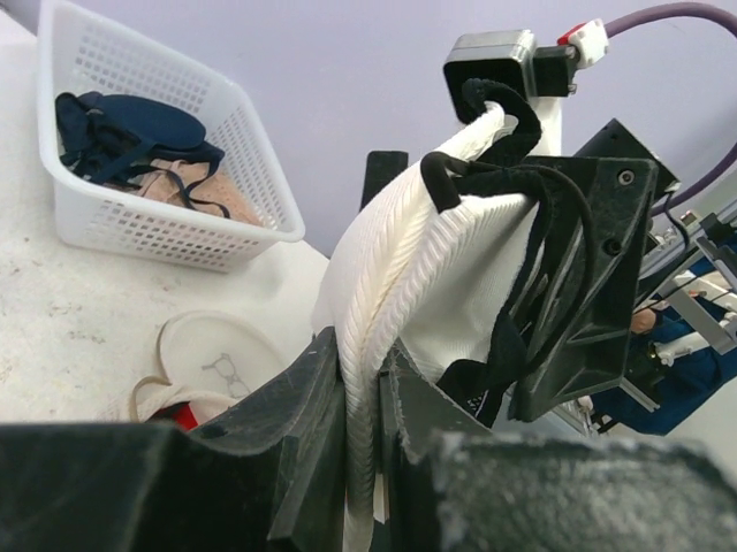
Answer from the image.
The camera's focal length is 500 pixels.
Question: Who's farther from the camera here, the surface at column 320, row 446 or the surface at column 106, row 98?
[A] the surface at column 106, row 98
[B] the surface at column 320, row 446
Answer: [A]

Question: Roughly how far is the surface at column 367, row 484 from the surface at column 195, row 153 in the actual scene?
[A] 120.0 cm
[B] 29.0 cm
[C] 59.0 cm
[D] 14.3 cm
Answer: [C]

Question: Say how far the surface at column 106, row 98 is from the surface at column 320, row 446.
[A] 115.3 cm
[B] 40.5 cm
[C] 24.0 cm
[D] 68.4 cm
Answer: [D]

